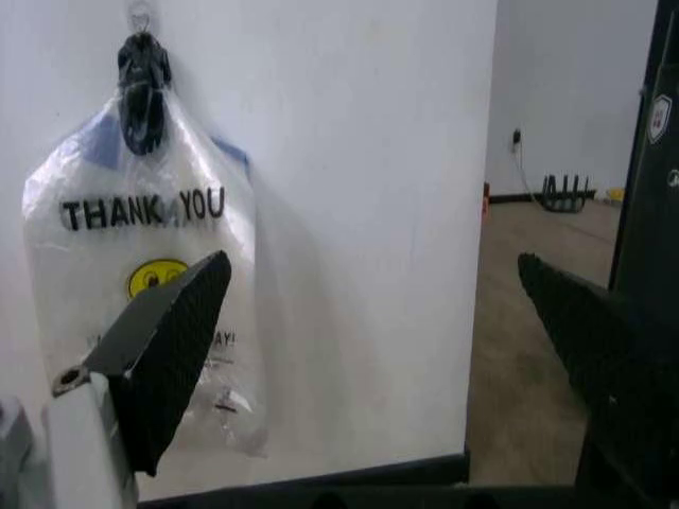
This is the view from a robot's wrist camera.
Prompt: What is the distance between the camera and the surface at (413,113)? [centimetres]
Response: I'd say 53.1 centimeters.

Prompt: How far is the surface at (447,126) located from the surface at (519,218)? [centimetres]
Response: Straight line: 220.7 centimeters.

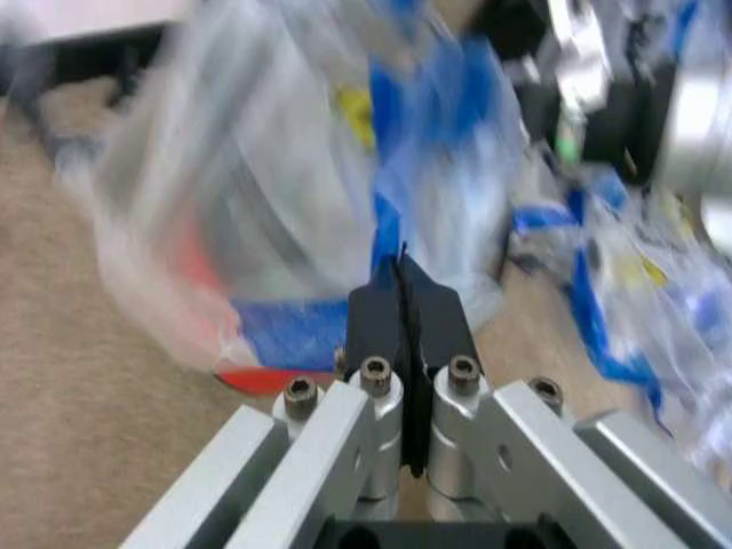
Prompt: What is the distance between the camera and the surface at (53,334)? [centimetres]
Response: I'd say 39.3 centimeters.

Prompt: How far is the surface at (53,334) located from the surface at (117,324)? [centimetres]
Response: Straight line: 5.8 centimeters.

